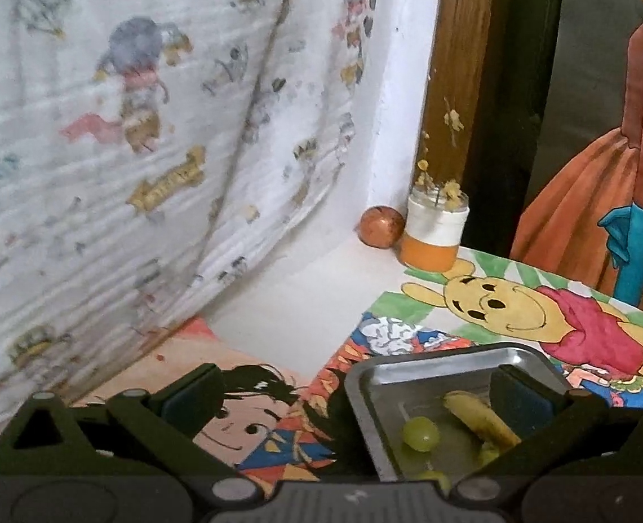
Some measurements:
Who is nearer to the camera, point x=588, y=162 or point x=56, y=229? point x=56, y=229
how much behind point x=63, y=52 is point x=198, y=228 5.8in
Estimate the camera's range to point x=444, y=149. 23.2in
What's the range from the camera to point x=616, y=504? 1.7in
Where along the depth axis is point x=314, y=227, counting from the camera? 21.7in
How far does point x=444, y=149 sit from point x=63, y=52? 20.9in
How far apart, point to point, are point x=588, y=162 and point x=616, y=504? 31.5in
